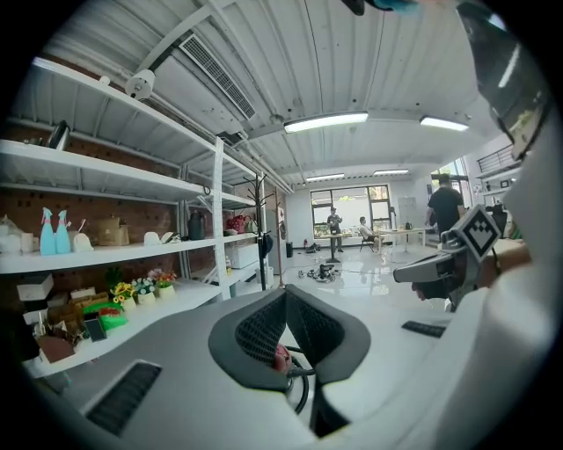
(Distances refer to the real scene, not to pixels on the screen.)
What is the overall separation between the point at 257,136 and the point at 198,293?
94.29 inches

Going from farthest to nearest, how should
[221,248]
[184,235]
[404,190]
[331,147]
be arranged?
[404,190], [331,147], [184,235], [221,248]

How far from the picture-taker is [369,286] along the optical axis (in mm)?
1860

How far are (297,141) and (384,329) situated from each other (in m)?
3.35

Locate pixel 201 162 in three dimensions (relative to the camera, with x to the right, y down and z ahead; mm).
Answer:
(-930, -695, 1263)

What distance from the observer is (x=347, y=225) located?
490.5 cm

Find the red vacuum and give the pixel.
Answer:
[281,358]

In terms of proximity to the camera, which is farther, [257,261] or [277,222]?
[277,222]

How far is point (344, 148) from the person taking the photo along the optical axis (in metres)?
2.87

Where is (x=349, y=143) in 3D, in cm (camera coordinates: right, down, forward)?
(153.0, -187.8, 262.5)

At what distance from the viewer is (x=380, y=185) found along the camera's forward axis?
14.974ft

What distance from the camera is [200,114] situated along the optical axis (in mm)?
1196

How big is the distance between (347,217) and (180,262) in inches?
205.13

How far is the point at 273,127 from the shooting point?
6.399 ft

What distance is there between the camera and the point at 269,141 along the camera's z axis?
98.14 inches

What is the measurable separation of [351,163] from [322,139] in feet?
4.69

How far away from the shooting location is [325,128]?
2163 mm

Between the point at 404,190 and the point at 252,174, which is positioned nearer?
the point at 252,174
